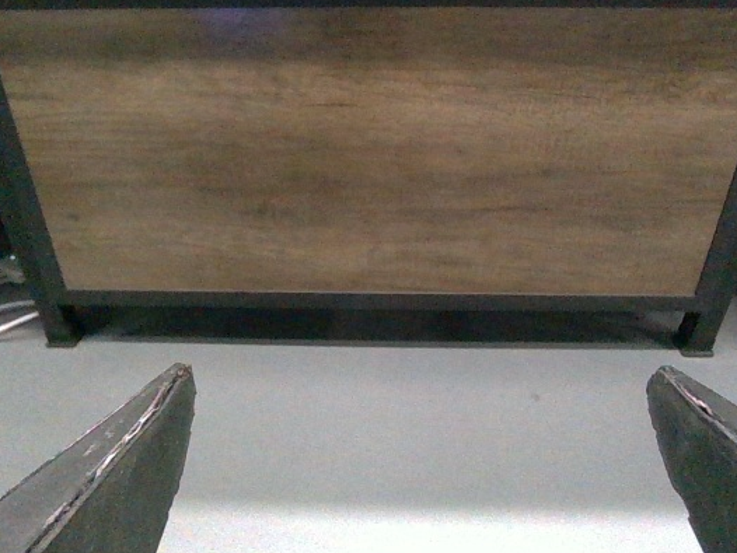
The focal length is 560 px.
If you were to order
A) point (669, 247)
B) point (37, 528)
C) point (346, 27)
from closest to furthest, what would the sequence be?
point (37, 528), point (346, 27), point (669, 247)

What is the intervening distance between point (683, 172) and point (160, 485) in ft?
2.636

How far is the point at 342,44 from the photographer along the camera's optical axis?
0.652 metres

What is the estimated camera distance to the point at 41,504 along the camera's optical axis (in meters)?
0.067

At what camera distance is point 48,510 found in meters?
0.066

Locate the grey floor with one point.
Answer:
(412, 424)

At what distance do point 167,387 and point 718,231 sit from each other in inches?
34.32

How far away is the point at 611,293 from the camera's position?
32.90 inches

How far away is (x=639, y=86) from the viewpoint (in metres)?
0.670

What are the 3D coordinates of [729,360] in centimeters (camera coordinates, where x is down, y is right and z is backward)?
(13.6, 58.3, -89.4)

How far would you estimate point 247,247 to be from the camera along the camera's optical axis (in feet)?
2.661

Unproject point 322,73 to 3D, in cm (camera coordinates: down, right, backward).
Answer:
(-24.7, -5.5, -67.1)

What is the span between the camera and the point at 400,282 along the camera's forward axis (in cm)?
83.4

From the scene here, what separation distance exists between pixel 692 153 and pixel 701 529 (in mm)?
757

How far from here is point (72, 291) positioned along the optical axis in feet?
2.860

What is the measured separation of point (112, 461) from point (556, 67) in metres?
0.698

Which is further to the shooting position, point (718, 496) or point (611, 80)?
point (611, 80)

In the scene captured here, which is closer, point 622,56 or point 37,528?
point 37,528
